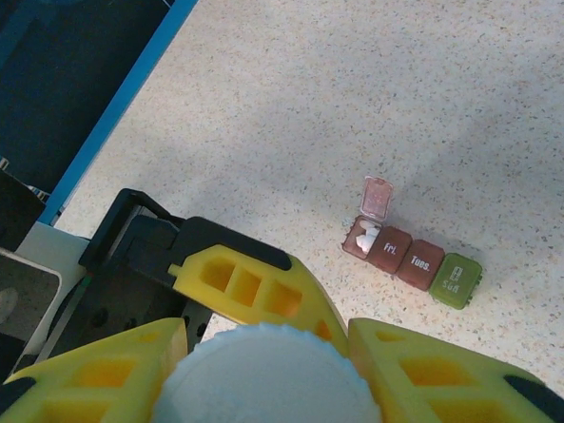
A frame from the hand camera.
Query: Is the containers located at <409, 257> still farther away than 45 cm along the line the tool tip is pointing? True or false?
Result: False
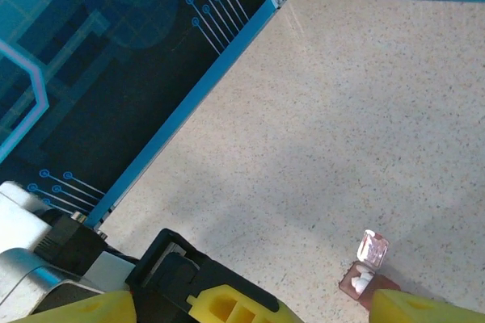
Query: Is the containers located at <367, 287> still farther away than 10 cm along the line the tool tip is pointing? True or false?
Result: True
